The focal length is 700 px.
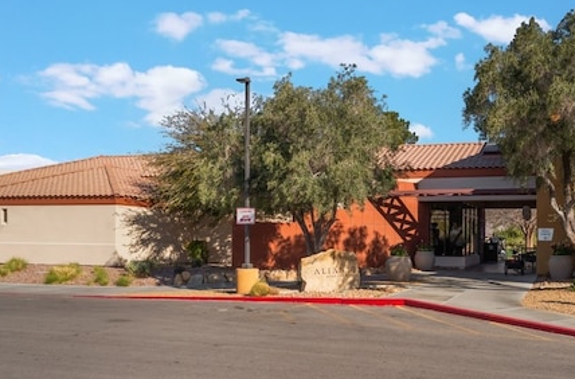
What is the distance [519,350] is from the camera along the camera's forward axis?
11384mm

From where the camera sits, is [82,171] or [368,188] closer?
[368,188]

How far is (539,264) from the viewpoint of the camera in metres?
23.6

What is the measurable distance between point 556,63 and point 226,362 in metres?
10.8

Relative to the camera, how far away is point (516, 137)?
1707 cm

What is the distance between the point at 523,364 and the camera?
33.1 feet

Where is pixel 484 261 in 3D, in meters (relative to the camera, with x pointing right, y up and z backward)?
(9.62, -3.52, -33.90)

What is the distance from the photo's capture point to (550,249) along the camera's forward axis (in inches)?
925

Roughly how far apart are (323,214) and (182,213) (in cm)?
1279

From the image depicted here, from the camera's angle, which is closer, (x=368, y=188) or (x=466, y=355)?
(x=466, y=355)

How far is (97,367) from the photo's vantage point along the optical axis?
10.00 meters

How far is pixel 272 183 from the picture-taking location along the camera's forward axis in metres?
20.5

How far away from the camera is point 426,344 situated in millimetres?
11966

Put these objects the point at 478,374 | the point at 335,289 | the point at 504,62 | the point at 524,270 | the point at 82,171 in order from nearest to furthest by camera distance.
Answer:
1. the point at 478,374
2. the point at 504,62
3. the point at 335,289
4. the point at 524,270
5. the point at 82,171

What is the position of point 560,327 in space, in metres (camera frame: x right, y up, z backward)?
(5.32, -2.69, -13.41)

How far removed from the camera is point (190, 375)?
9383 mm

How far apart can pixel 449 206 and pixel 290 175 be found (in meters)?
12.2

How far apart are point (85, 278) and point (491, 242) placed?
19762mm

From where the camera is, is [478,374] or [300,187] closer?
[478,374]

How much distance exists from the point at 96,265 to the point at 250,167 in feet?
37.5

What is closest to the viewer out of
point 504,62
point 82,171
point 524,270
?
point 504,62

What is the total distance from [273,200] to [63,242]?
13767mm

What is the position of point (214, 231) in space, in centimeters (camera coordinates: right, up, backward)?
(-353, -205, -3449)
